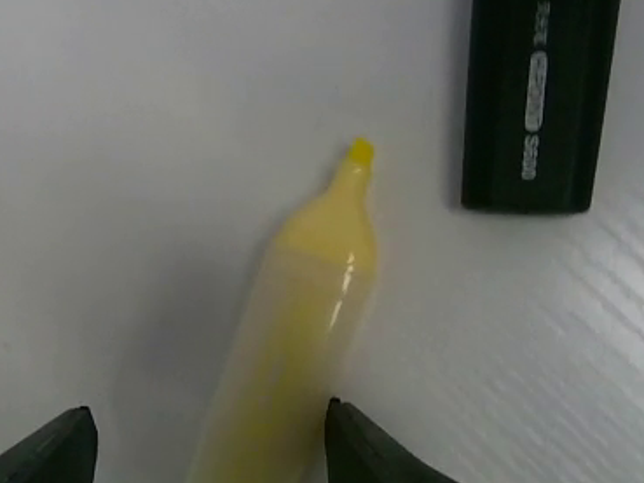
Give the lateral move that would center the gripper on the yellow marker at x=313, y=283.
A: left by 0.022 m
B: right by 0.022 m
B
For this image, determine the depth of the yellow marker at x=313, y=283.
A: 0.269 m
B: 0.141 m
B
